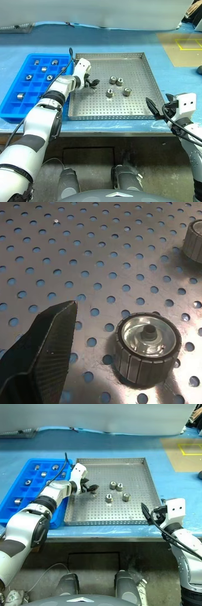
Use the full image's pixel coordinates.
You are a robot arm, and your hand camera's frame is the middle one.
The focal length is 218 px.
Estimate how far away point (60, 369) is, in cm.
7.8
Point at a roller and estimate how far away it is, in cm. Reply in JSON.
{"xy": [147, 347], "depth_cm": 11.3}
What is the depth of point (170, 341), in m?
0.116
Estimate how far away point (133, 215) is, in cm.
21.0
